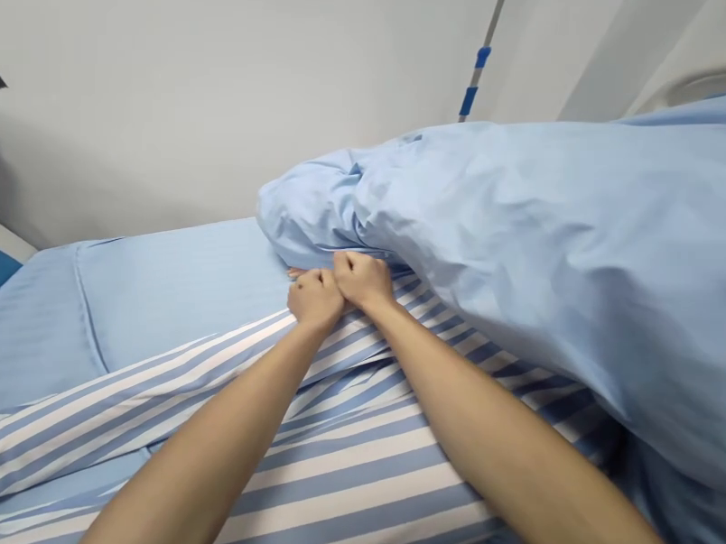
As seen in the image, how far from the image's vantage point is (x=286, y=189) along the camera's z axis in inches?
18.66

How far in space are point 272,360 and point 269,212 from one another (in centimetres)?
37.0

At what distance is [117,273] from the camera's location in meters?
0.571

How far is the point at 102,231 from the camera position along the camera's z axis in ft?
3.692

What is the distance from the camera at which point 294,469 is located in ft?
0.767

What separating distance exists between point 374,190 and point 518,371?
303mm

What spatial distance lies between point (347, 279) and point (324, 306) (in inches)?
2.12

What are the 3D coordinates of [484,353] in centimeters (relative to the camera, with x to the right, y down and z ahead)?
(12.8, 11.9, 34.2)

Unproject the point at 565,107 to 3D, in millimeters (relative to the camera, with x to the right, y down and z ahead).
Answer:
(611, -677, 1019)

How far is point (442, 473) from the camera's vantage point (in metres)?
0.237

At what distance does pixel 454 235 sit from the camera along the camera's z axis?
0.881 feet

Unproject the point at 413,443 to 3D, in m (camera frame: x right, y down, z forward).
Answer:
(0.041, 0.194, 0.253)

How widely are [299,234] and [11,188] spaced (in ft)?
4.587

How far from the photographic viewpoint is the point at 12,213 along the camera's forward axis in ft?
3.003

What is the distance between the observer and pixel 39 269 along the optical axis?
56.6cm

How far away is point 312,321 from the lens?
11.54 inches

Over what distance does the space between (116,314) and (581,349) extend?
68.0 centimetres
